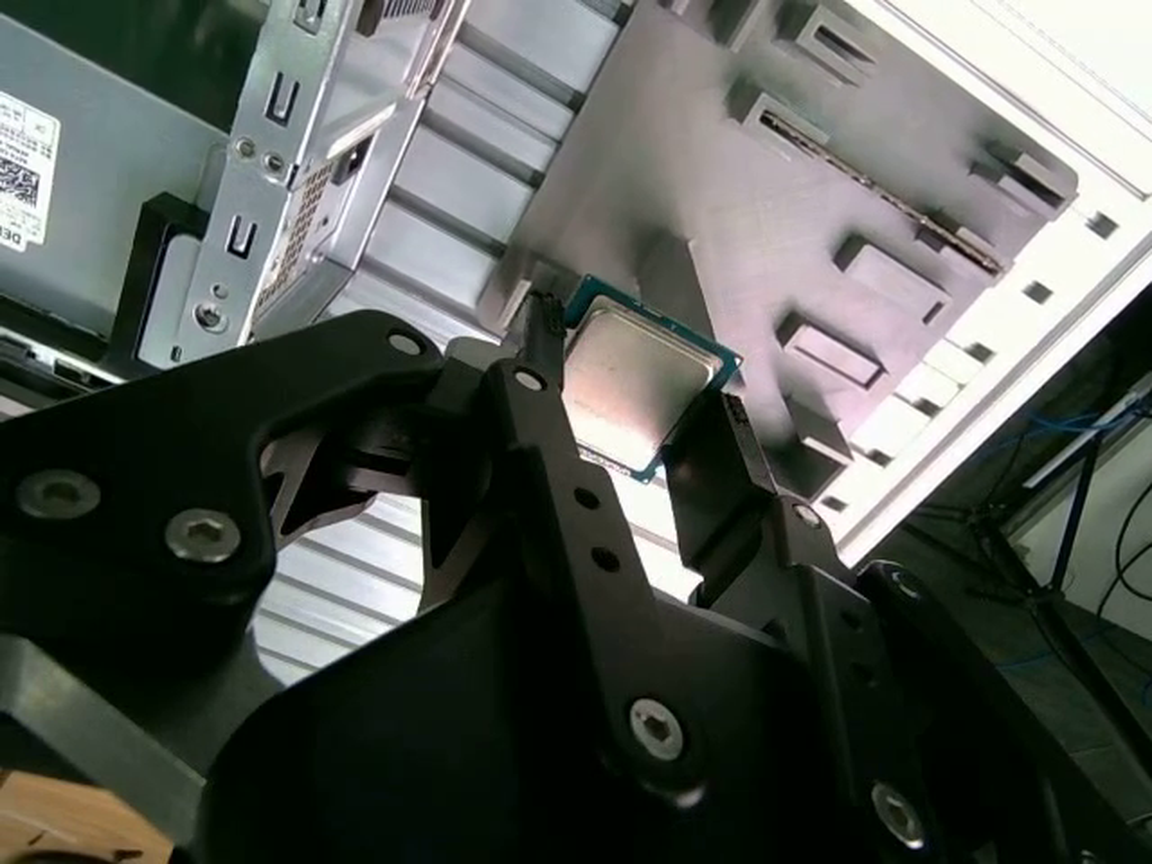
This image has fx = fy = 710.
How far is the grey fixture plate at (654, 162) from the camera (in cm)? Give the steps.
Physical size ≈ 21.5 cm
Edges: (578, 117), (955, 320)
Apparent size = √((955 − 578)² + (320 − 117)²) = 428 px
Distance from the camera = focal length × physical size ÷ apparent size = 710 × 21.5 ÷ 428 = 35.7 cm
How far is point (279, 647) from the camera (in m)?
0.524
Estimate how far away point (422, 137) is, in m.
0.330
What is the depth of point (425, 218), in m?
0.352
